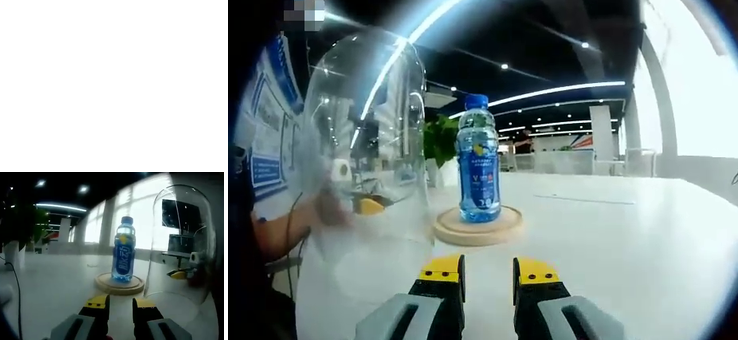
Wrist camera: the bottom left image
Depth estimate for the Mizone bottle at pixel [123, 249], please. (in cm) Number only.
25.1
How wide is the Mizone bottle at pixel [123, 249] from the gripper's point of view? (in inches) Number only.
2.7
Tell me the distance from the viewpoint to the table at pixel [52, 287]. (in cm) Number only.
18.1
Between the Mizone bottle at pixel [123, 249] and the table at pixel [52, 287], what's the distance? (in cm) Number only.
24.9
